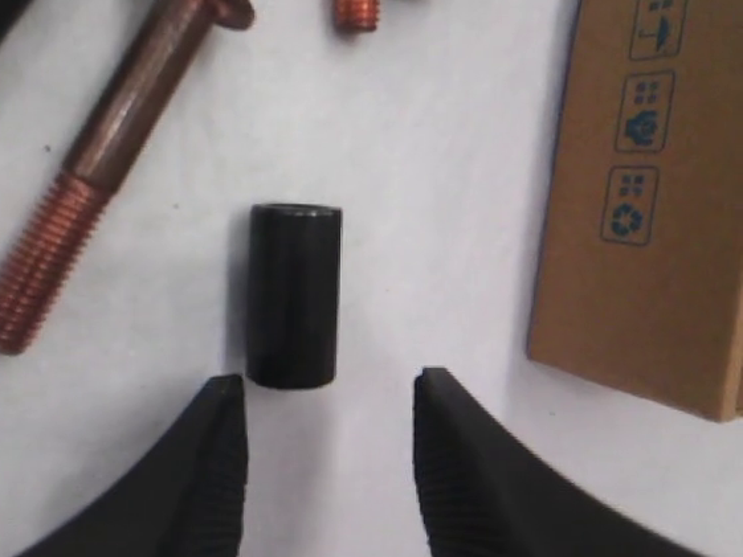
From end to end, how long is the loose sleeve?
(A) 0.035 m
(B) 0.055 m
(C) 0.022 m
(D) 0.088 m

(A)

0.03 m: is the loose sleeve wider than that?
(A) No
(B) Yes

(A)

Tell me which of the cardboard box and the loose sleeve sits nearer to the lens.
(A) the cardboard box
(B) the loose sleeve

(B)

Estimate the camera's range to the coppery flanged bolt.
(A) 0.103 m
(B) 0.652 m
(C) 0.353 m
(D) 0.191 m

(A)

